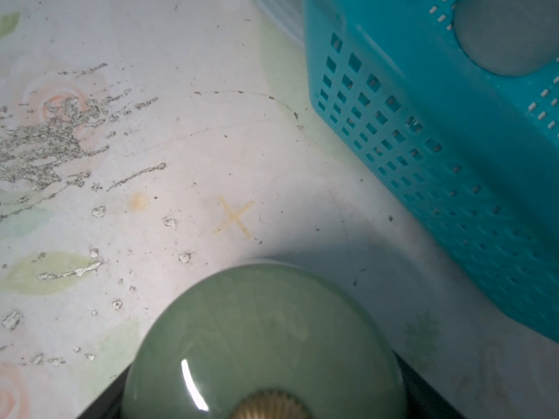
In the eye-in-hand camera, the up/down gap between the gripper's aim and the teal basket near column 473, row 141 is 7 centimetres up.
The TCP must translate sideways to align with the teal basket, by 7 centimetres right.
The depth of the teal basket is 8 centimetres.
